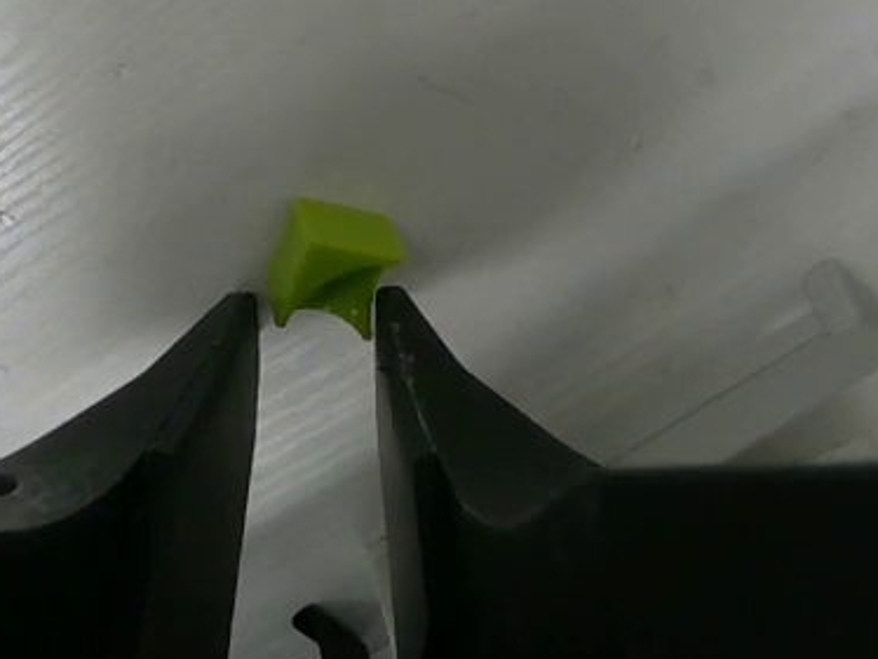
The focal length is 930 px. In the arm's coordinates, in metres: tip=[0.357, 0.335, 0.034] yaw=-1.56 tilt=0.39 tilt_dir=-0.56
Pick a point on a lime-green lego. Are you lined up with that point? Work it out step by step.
Lime-green lego: at (334, 254)
Going straight down, the gripper lands at: (315, 311)
Gap right in the picture ≈ 0.002 m
Gap up in the picture ≈ 0.014 m
Picture right, in the arm's axes = (cos(yaw), sin(yaw)) = (cos(-1.56), sin(-1.56)) = (0.011, -1.000)
Picture up, in the arm's axes = (-sin(yaw), cos(yaw)) = (1.000, 0.011)
Move = gap right · picture right + gap up · picture up = 0.002 · (0.011, -1.000) + 0.014 · (1.000, 0.011) = (0.014, -0.002) m
New position = tip + move = (0.357, 0.335) + (0.014, -0.002) = (0.371, 0.333) m
Length of the move = √(0.014² + (-0.002)²) = 0.014 m
Lined up (within 0.02 m)? 0.014 < 0.02, so yes
